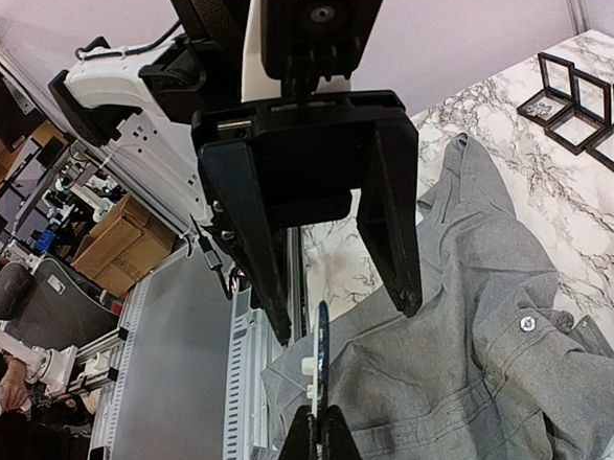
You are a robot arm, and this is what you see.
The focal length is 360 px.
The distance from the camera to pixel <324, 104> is 16cm.
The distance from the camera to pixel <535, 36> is 55cm.
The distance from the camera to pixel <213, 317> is 63cm.
